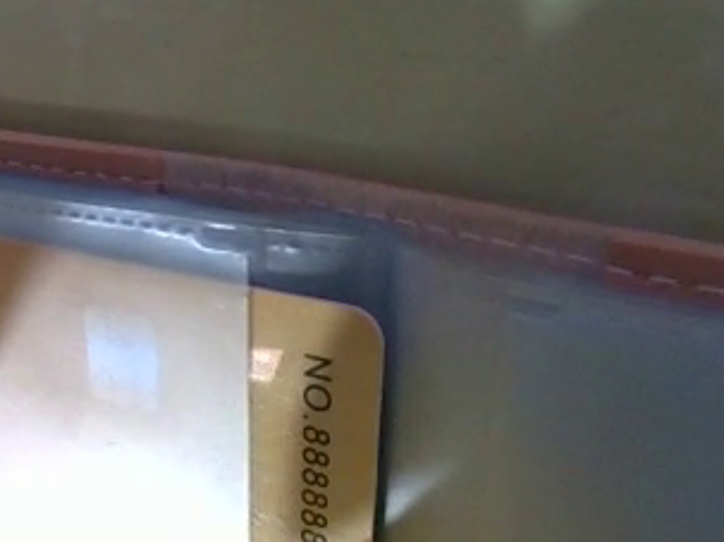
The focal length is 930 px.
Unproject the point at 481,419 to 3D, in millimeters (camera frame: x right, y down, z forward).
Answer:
(10, 13, 82)

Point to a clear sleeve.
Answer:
(161,273)

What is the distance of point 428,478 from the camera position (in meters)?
0.087

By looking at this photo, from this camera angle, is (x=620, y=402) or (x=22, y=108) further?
(x=22, y=108)

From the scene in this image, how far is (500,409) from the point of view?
81mm

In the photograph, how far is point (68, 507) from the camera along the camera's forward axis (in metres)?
0.108

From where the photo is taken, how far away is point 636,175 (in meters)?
0.075

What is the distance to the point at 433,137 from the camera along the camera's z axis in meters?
0.081

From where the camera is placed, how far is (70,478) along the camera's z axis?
10.6cm

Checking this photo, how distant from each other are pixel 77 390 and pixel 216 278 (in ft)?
0.083

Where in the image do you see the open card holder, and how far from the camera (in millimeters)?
(636, 442), 78 millimeters

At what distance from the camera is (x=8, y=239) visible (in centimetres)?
9.9

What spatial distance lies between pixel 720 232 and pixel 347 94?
0.032 m

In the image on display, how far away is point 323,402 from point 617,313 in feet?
0.090

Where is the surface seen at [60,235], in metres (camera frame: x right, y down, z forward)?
(-0.032, -0.004, 0.096)

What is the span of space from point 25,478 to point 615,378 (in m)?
0.071

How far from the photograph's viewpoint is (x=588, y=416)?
3.11 inches

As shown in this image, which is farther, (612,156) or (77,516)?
(77,516)
